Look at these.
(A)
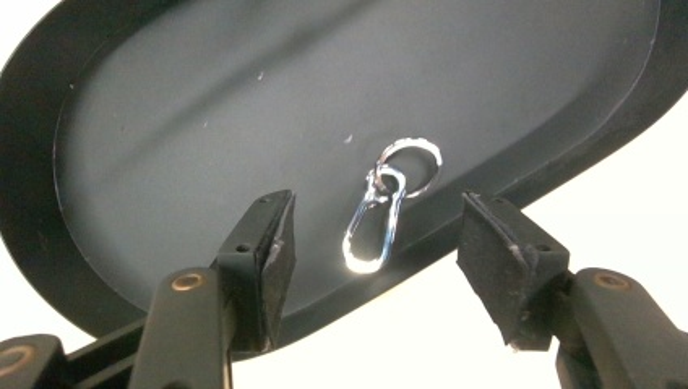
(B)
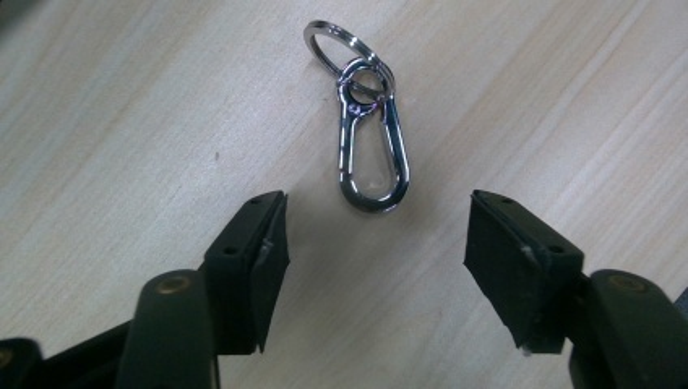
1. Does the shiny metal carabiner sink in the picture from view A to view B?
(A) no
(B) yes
(A) no
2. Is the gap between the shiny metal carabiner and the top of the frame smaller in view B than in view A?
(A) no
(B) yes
(B) yes
